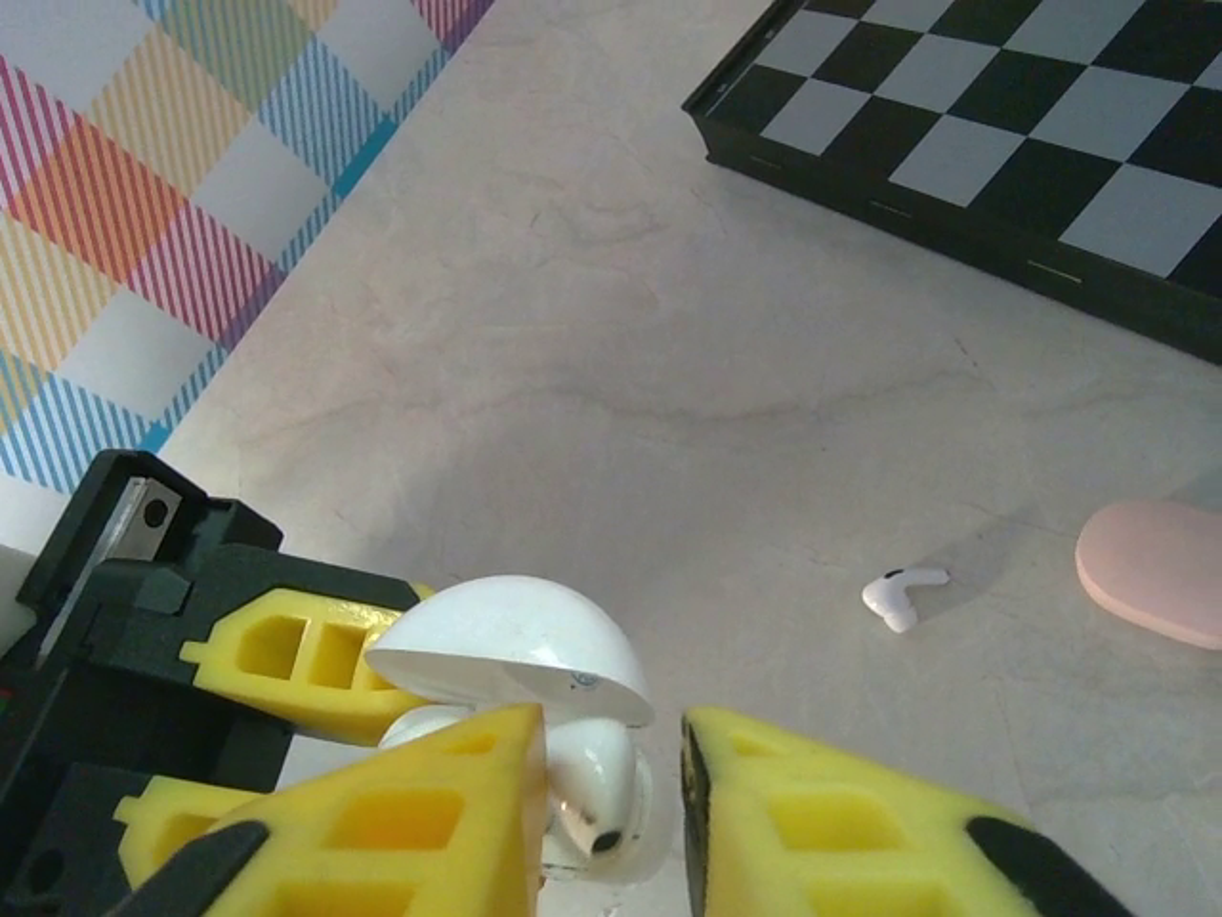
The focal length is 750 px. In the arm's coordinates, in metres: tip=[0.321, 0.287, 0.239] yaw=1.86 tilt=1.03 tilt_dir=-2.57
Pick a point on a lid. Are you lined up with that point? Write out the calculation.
Lid: at (499, 639)
Where the gripper would land, going straight down: (662, 760)
Offset right in the image ≈ -0.017 m
Offset up in the image ≈ 0.016 m
Image right, in the arm's axes = (cos(yaw), sin(yaw)) = (cos(1.86), sin(1.86)) = (-0.285, 0.958)
Image up, in the arm's axes = (-sin(yaw), cos(yaw)) = (-0.958, -0.285)
Move = offset right * image right + offset up * image up = -0.017 * (-0.285, 0.958) + 0.016 * (-0.958, -0.285) = (-0.010, -0.021) m
New position = tip + move = (0.321, 0.287) + (-0.010, -0.021) = (0.311, 0.266) m
Distance to move = sqrt((-0.010)^2 + (-0.021)^2) = 0.023 m
Lined up (within 0.02 m)? 0.023 >= 0.02, so no
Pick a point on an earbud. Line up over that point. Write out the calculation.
Earbud: at (884, 597)
Where the gripper would land, going straight down: (662, 760)
Offset right in the image ≈ 0.019 m
Offset up in the image ≈ 0.081 m
Image right, in the arm's axes = (cos(yaw), sin(yaw)) = (cos(1.86), sin(1.86)) = (-0.285, 0.958)
Image up, in the arm's axes = (-sin(yaw), cos(yaw)) = (-0.958, -0.285)
Move = offset right * image right + offset up * image up = 0.019 * (-0.285, 0.958) + 0.081 * (-0.958, -0.285) = (-0.083, -0.005) m
New position = tip + move = (0.321, 0.287) + (-0.083, -0.005) = (0.238, 0.282) m
Distance to move = sqrt((-0.083)^2 + (-0.005)^2) = 0.083 m
Lined up already (within 0.02 m)? 0.083 >= 0.02, so no
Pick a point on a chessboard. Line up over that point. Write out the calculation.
Chessboard: at (1033, 138)
Where the gripper would land, going straight down: (662, 760)
Offset right in the image ≈ 0.115 m
Offset up in the image ≈ 0.255 m
Image right, in the arm's axes = (cos(yaw), sin(yaw)) = (cos(1.86), sin(1.86)) = (-0.285, 0.958)
Image up, in the arm's axes = (-sin(yaw), cos(yaw)) = (-0.958, -0.285)
Move = offset right * image right + offset up * image up = 0.115 * (-0.285, 0.958) + 0.255 * (-0.958, -0.285) = (-0.277, 0.037) m
New position = tip + move = (0.321, 0.287) + (-0.277, 0.037) = (0.044, 0.324) m
Distance to move = sqrt((-0.277)^2 + 0.037^2) = 0.279 m
Lined up already (within 0.02 m)? 0.279 >= 0.02, so no
